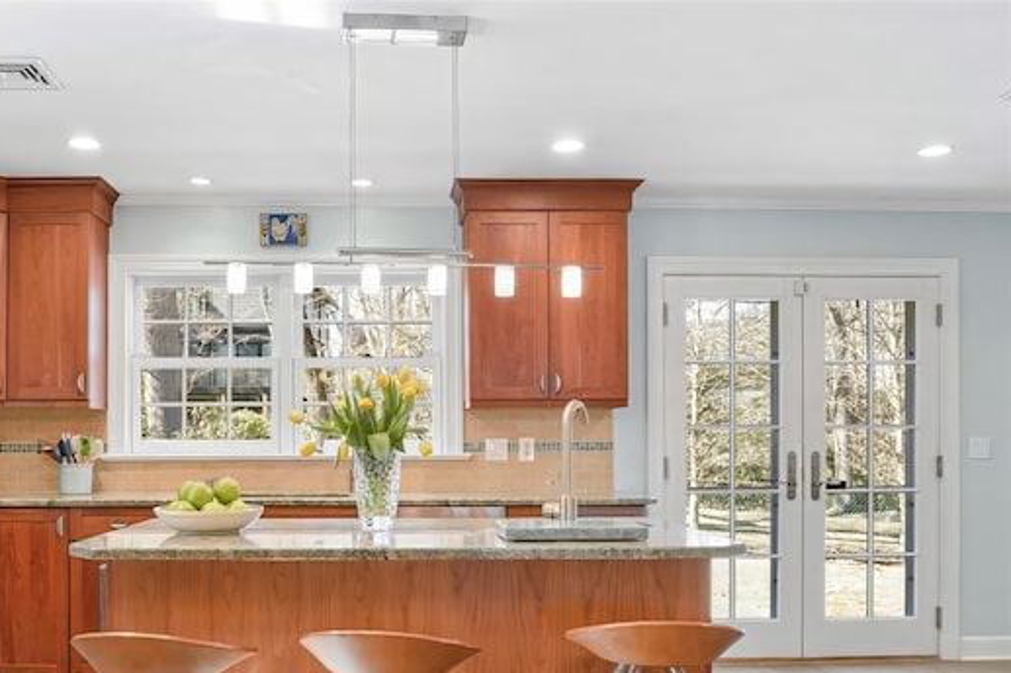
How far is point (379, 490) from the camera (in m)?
2.94
